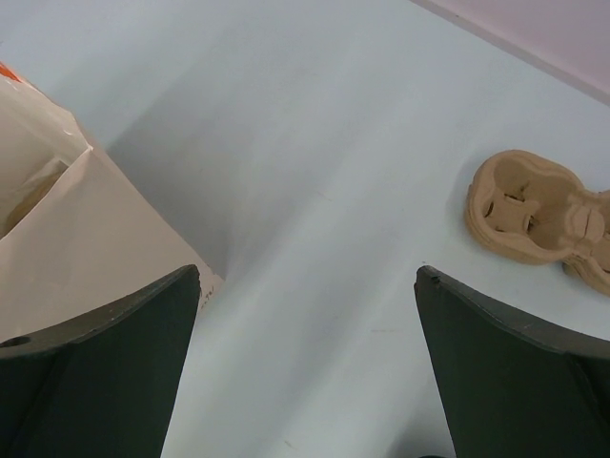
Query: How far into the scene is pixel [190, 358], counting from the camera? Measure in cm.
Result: ~37.2 cm
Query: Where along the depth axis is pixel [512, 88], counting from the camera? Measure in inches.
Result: ~18.4 in
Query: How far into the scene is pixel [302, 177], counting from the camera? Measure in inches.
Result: ~16.9 in
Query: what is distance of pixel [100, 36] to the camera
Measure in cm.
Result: ~49.0 cm
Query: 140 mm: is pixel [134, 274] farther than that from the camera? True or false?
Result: True
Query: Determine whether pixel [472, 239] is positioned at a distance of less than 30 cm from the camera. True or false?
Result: False
